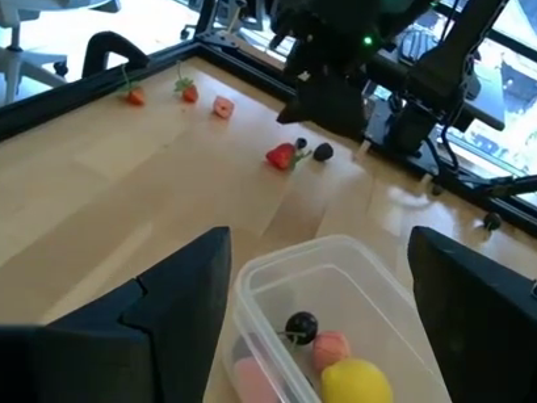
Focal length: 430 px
The fingertips would draw even with the yellow toy lemon after a forward move of 124 millimeters.
Relative to the jaws, the side-to-side position of the yellow toy lemon is 39 millimeters right.
The vertical component of the yellow toy lemon's offset from the gripper axis, in the wrist image, is 175 millimeters down.
